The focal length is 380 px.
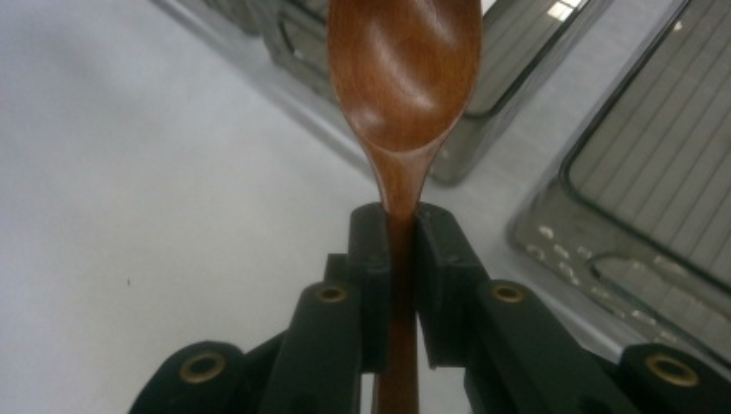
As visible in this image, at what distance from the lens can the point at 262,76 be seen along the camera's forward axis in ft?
0.805

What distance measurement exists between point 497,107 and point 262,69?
0.546 feet

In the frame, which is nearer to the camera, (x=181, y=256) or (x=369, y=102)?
(x=369, y=102)

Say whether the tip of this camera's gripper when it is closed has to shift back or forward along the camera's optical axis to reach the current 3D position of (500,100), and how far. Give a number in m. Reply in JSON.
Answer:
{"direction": "forward", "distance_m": 0.030}

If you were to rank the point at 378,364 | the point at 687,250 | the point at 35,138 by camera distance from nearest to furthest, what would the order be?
the point at 378,364 < the point at 687,250 < the point at 35,138

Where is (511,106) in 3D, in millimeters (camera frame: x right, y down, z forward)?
(63, -44, 162)

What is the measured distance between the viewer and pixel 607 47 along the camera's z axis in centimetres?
23.5

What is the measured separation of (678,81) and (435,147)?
230 millimetres

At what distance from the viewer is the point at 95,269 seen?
212mm

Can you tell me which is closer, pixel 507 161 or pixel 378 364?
pixel 378 364

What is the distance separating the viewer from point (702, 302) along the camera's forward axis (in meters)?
0.130

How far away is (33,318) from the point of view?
20.6 cm

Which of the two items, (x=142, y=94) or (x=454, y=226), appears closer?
(x=454, y=226)

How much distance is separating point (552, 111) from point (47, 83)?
1.091ft

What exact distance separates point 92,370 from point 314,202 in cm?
14.6

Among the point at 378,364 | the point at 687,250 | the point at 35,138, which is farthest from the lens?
the point at 35,138

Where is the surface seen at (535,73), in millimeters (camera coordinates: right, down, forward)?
(73, -57, 159)

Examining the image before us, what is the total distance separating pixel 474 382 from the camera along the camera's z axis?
69 mm

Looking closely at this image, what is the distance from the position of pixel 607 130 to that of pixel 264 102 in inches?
8.18

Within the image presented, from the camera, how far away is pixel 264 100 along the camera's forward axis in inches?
9.44

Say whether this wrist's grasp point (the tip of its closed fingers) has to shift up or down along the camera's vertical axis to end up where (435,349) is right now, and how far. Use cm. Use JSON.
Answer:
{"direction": "down", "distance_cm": 2.2}

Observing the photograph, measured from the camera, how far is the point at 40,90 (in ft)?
0.832

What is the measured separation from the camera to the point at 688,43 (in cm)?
23.1

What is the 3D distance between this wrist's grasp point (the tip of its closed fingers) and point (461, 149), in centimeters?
7.4

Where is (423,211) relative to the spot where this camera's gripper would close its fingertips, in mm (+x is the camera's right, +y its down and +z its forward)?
(5, -6, -21)

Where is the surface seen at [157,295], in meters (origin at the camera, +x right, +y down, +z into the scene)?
(-0.114, 0.049, 0.205)

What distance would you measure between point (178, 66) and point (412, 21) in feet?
0.747
